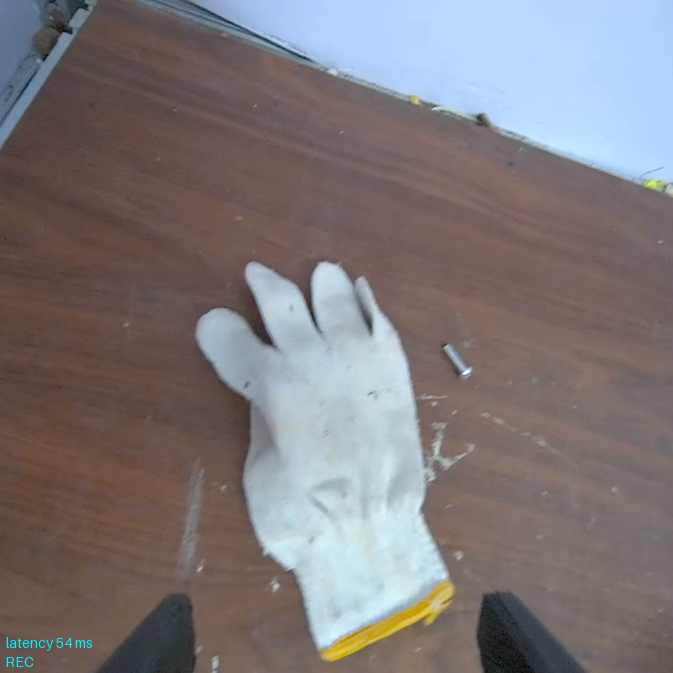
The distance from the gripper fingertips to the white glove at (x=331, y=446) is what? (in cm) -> 14.2 centimetres
